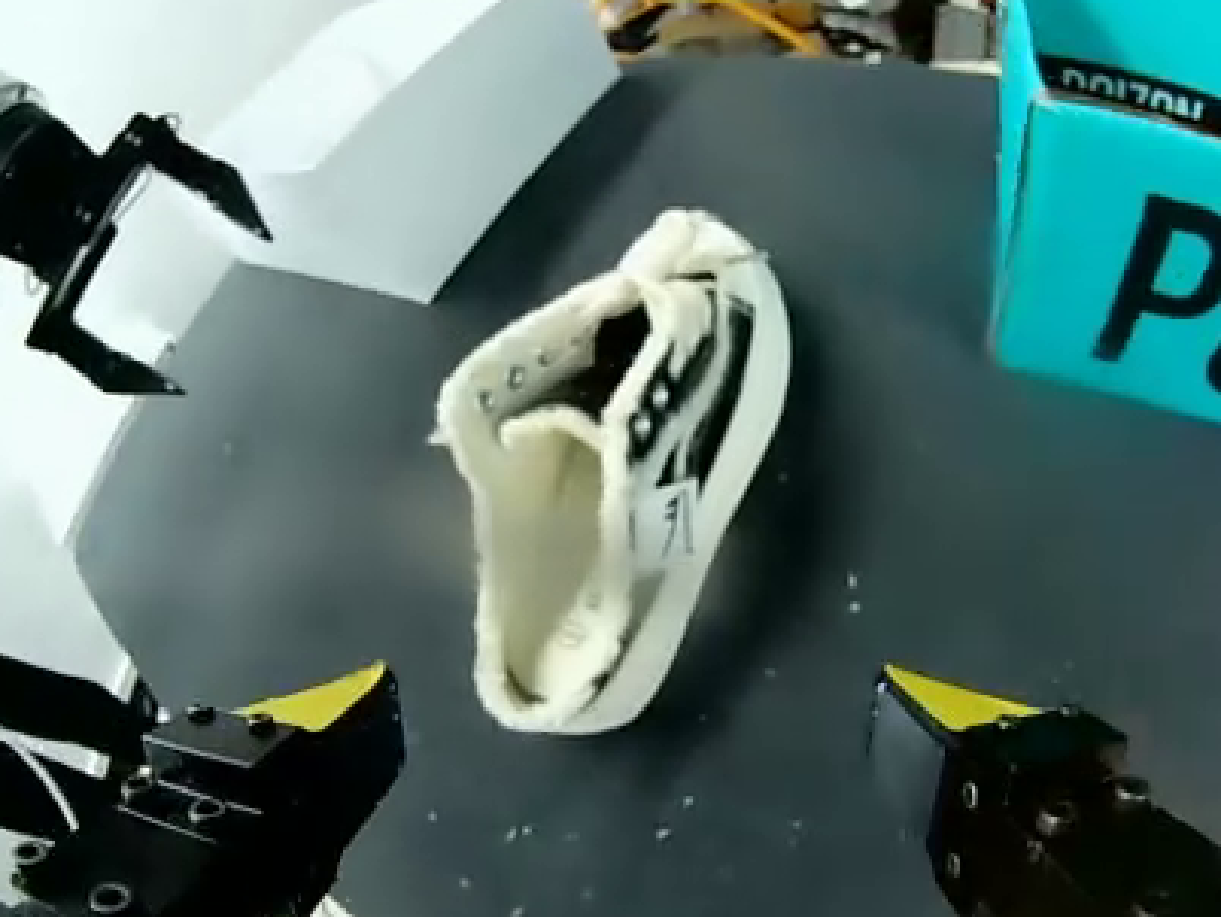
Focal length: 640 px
The estimated width of the shoe at (608, 426) is 136 mm.
